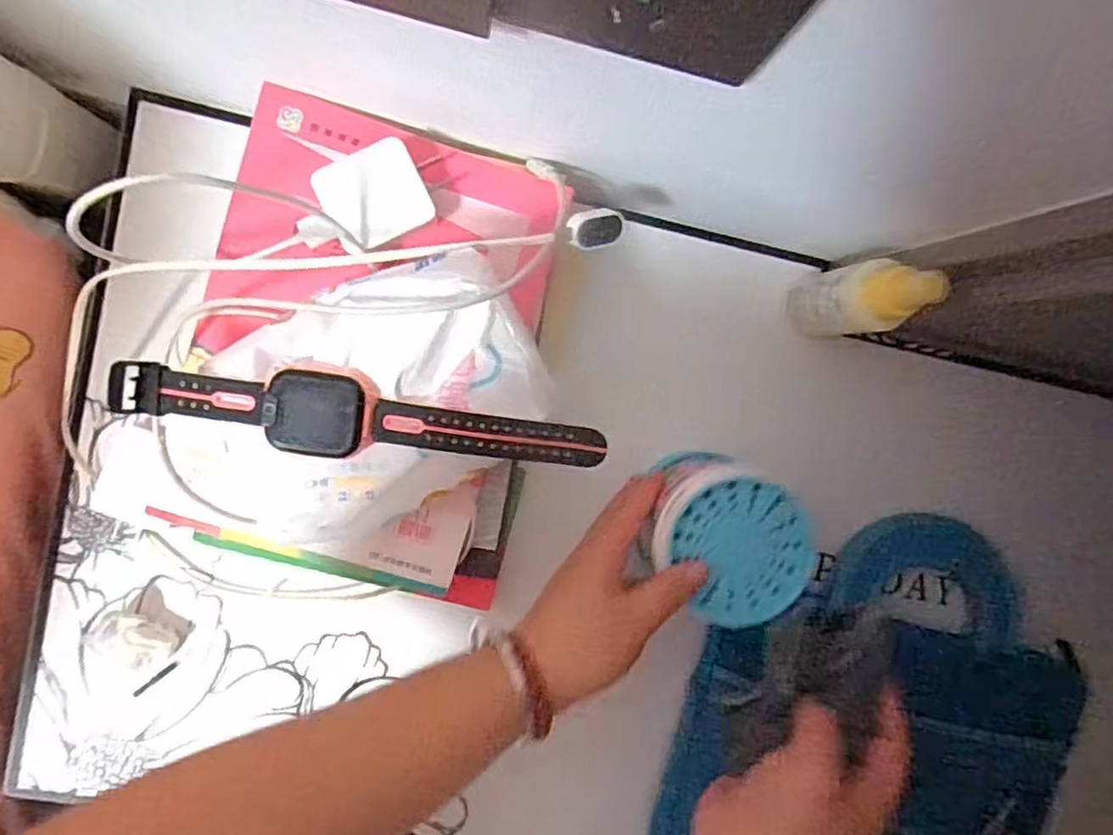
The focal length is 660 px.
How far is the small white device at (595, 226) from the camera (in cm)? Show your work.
Endpoints: (566, 227), (624, 227)
True span ≈ 2.8 cm
Span in pixels = 624 − 566 = 58 px
Depth = focal length × true span ÷ span in pixels = 660 × 2.8 ÷ 58 = 31.9 cm
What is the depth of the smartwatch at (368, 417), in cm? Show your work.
Endpoints: (108, 383), (606, 455)
True span ≈ 23.8 cm
Span in pixels = √((606 − 108)² + (455 − 383)²) = 503 px
Depth = focal length × true span ÷ span in pixels = 660 × 23.8 ÷ 503 = 31.2 cm
